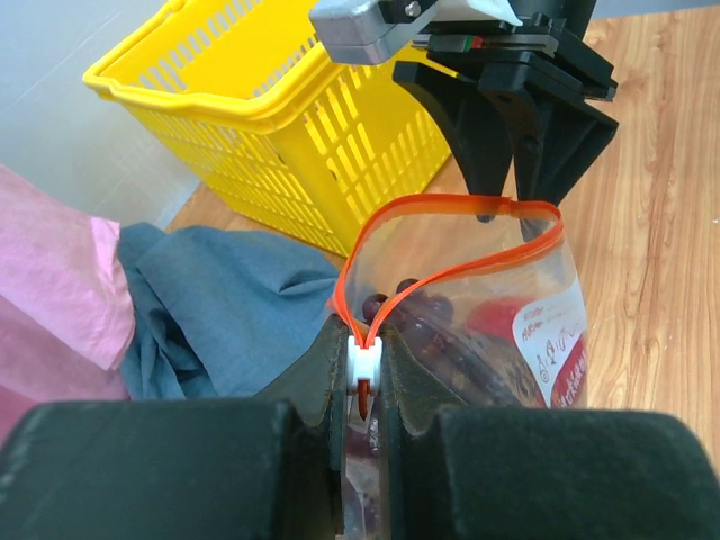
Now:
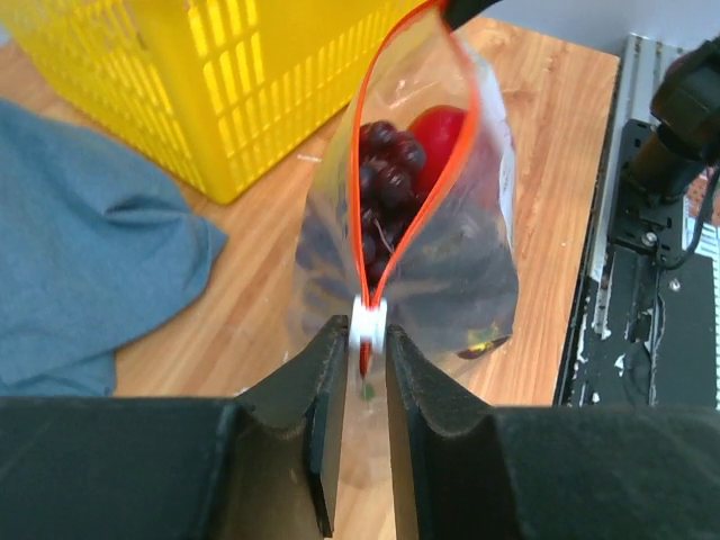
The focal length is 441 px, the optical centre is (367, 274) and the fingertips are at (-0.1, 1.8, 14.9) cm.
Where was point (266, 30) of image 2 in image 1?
[366, 118]
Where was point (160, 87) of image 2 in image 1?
[299, 186]
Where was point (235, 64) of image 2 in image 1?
[349, 151]
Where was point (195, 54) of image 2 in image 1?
[318, 154]
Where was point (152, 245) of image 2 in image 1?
[316, 308]
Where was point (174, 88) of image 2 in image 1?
[309, 184]
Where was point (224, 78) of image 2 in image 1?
[343, 164]
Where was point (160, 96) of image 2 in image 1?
[301, 192]
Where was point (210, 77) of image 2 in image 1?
[333, 167]
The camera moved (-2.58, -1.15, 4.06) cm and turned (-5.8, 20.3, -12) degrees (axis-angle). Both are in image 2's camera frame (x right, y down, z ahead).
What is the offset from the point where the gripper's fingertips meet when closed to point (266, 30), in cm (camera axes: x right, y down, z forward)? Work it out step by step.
In image 1: (366, 118)
Lens distortion: small, but there's too little parallax to triangulate reliably
Depth ≈ 31.1 cm
Right of the camera ≈ -7.2 cm
Down from the camera ≈ -17.4 cm
Offset = (right, down, depth) − fingertips = (-7.2, -17.4, 31.1) − (-0.1, 1.8, 14.9) = (-7.1, -19.2, 16.2) cm
Is that point where the fingertips would close? no
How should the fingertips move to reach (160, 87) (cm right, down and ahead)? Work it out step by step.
In image 1: (299, 186)
Lens distortion: small, but there's too little parallax to triangulate reliably
Depth ≈ 29.4 cm
Right of the camera ≈ -14.0 cm
Down from the camera ≈ -12.6 cm
Offset = (right, down, depth) − fingertips = (-14.0, -12.6, 29.4) − (-0.1, 1.8, 14.9) = (-13.9, -14.4, 14.5) cm
Is that point where the fingertips would close? no
